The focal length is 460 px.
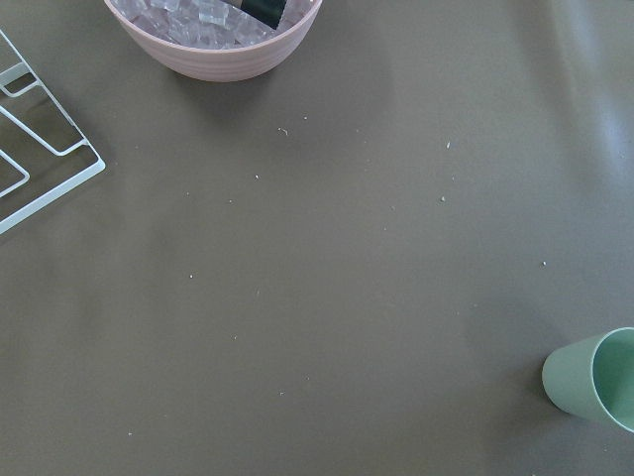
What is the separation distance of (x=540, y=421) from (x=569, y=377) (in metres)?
0.06

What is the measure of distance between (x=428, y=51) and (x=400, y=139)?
0.373 feet

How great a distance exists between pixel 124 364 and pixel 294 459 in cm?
15.8

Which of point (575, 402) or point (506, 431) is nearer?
point (575, 402)

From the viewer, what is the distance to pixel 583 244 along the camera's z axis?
45.0 centimetres

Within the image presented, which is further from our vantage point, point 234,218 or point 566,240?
point 566,240

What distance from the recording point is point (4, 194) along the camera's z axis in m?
0.40

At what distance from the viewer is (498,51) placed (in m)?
0.51

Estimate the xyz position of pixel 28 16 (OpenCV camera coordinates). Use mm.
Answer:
(-289, -224, 457)

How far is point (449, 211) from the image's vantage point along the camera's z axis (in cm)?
44.5

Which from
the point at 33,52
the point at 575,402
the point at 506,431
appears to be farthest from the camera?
the point at 33,52

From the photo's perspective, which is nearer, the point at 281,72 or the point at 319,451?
the point at 319,451

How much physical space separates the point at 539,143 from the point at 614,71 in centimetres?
14.2

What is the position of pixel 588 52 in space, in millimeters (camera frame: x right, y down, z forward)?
(308, -214, 520)

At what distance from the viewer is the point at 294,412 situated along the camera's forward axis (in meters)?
0.38

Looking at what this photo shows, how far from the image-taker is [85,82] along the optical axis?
0.44m

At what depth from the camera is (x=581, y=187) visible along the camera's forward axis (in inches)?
18.44

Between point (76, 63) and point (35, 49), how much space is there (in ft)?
0.14

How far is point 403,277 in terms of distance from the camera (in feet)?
1.38

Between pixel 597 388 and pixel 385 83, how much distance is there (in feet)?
1.15

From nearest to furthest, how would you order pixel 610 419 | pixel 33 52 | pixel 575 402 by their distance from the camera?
pixel 610 419 → pixel 575 402 → pixel 33 52

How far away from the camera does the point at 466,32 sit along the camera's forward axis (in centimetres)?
50.9

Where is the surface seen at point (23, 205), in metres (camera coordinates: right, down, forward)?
(-0.259, -0.031, 0.404)
